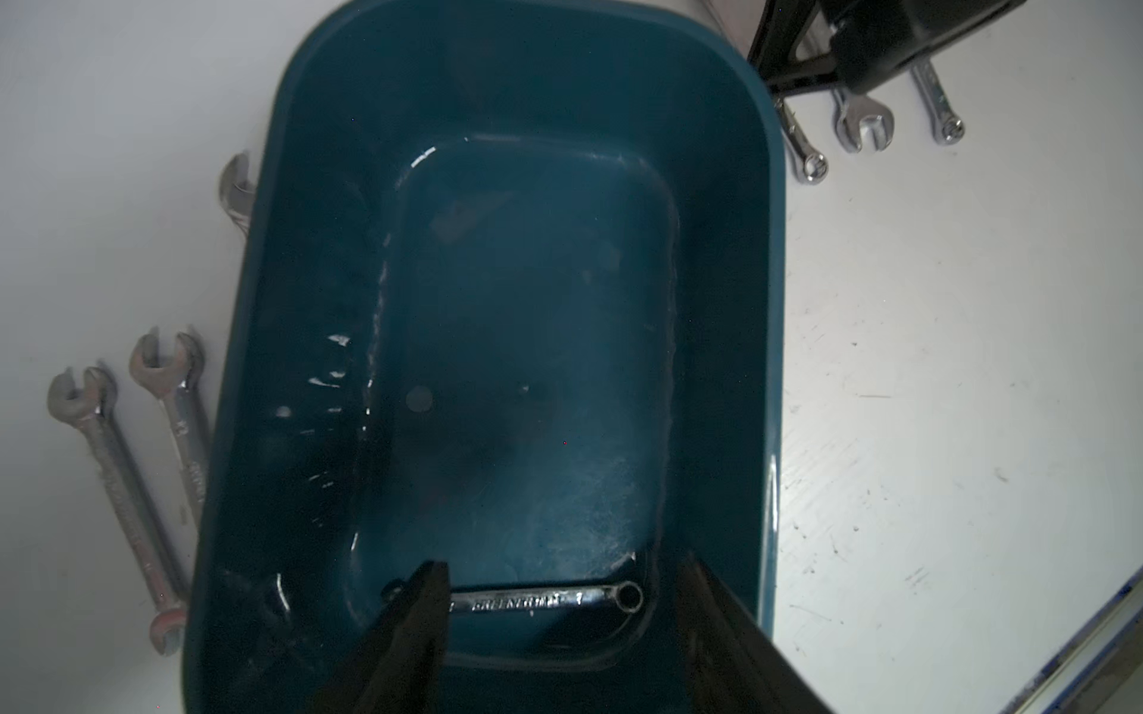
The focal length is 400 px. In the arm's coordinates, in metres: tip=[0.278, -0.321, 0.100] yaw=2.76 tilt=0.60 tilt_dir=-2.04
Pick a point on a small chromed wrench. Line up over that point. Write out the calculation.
Small chromed wrench: pixel (168, 380)
Where the gripper would land: (555, 497)
Offset right in the picture ≈ -0.172 m
Offset up in the picture ≈ 0.048 m
Picture right, in the arm's axes = (cos(yaw), sin(yaw)) = (cos(2.76), sin(2.76)) = (-0.928, 0.372)
Picture up, in the arm's axes = (-sin(yaw), cos(yaw)) = (-0.372, -0.928)
Move = offset right × picture right + offset up × picture up = -0.172 × (-0.928, 0.372) + 0.048 × (-0.372, -0.928) = (0.142, -0.109) m
New position = tip + move = (0.278, -0.321) + (0.142, -0.109) = (0.420, -0.430) m
Distance to move = √(0.142² + (-0.109)²) = 0.179 m
Lined up before moving (within 0.02 m)? 0.179 ≥ 0.02, so no
